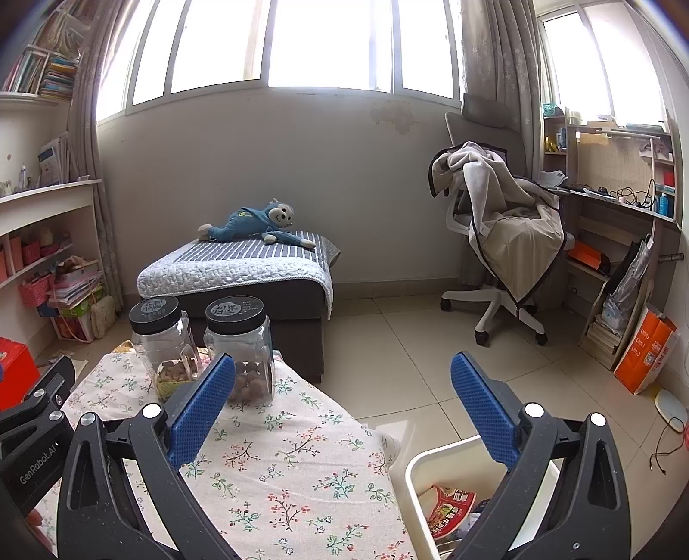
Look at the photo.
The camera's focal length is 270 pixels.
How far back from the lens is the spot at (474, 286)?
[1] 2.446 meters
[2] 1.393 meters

[2] 1.393 meters

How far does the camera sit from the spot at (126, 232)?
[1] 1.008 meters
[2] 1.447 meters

[1] 1.008 meters

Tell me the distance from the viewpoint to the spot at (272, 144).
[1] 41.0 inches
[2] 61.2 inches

[1] 41.0 inches

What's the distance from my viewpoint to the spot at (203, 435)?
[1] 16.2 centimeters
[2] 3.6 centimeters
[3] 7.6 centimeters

[3] 7.6 centimeters

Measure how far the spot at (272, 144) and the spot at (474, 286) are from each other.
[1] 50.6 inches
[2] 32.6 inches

[1] 50.6 inches

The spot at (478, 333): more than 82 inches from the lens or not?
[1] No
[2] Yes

[1] No

